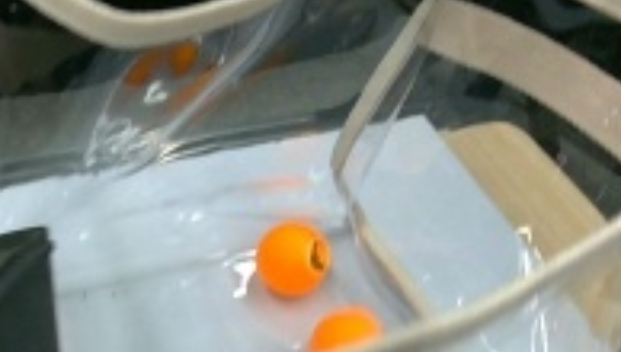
The camera sees pixel (564, 59) at a depth of 310 mm.
The estimated distance from pixel (564, 59) to pixel (472, 312) is 211 mm.
Comparing pixel (520, 142) and pixel (472, 312), the more distant object is pixel (520, 142).
